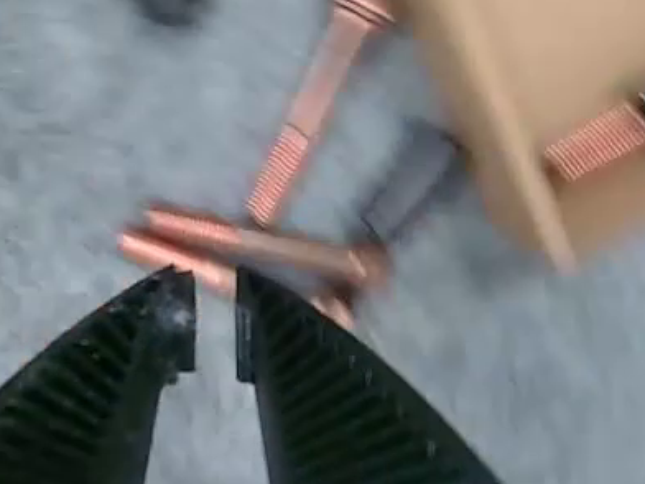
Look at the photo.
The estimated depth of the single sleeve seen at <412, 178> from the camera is 24.1 centimetres.
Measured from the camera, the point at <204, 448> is 26.0 centimetres away.
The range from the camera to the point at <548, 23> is 23.6 centimetres.
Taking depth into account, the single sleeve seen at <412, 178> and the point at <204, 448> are 11.6 centimetres apart.
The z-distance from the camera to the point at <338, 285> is 24.8 centimetres.
